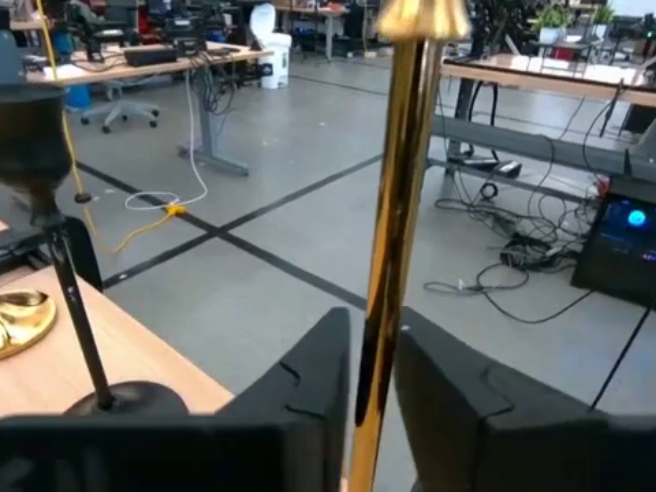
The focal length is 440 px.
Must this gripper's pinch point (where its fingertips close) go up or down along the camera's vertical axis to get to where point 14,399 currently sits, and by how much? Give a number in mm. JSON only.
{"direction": "down", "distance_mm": 62}

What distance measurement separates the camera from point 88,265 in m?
0.658

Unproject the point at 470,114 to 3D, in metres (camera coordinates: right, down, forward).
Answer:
(0.886, -0.819, 2.751)

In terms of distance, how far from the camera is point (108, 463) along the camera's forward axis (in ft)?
0.116

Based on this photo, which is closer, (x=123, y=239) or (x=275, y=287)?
(x=275, y=287)

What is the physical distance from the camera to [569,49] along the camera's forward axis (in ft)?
7.217

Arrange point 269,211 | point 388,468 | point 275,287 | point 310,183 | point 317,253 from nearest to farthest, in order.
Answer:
point 388,468
point 275,287
point 317,253
point 269,211
point 310,183

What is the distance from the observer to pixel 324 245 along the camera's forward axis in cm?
222.9

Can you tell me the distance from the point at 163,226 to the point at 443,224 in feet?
5.027

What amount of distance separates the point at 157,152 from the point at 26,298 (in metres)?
3.162

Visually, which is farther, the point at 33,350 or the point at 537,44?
the point at 537,44

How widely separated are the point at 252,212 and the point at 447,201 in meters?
1.218

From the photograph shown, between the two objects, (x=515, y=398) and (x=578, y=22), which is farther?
(x=578, y=22)

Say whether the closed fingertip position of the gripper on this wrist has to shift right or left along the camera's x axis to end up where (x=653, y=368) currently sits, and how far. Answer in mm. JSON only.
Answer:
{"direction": "right", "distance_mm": 1203}

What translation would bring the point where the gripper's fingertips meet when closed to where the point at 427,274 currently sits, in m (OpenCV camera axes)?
(0.458, 0.114, 1.988)

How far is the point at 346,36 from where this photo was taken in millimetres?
5891

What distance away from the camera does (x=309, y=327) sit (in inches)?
67.57

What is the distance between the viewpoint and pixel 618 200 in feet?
6.126

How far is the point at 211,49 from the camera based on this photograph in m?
2.653

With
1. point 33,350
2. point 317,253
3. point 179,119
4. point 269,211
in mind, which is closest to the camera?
point 33,350

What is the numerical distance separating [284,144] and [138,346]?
10.847 feet

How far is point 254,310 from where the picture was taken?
177.9 centimetres

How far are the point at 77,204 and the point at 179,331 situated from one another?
1.289 m

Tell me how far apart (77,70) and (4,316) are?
83.47 inches

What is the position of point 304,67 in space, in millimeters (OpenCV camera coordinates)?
(-297, -2185, 5422)

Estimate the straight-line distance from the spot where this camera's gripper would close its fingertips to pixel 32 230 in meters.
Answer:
0.638

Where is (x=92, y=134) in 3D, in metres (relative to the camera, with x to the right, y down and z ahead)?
(-1.869, -0.882, 3.476)
